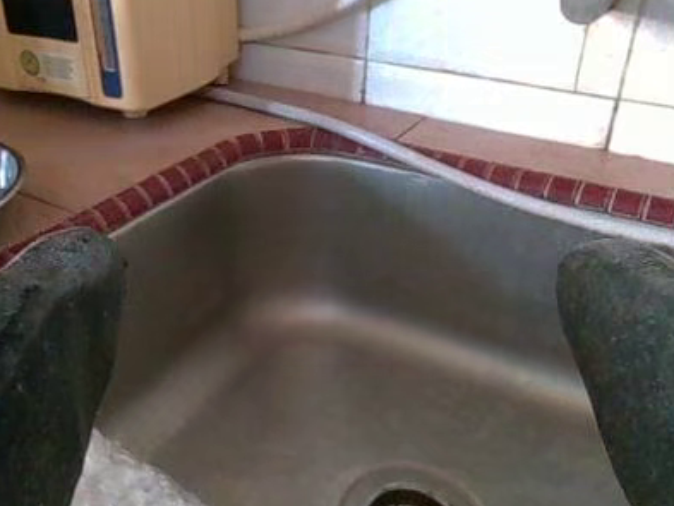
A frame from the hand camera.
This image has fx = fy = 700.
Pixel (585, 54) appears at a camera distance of 47.3 centimeters.
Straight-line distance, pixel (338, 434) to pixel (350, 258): 12.6 centimeters.
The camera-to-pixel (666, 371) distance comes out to 7.8 centimeters.
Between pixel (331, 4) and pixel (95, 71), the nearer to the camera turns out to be pixel (95, 71).
